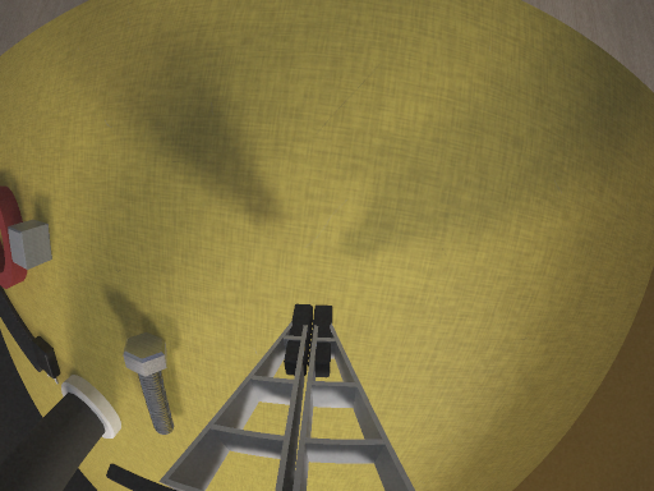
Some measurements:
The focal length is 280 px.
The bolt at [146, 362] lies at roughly 6 inches from the camera.
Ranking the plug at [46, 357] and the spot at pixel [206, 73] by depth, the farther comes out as the plug at [46, 357].
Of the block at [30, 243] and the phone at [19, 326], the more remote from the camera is the phone.
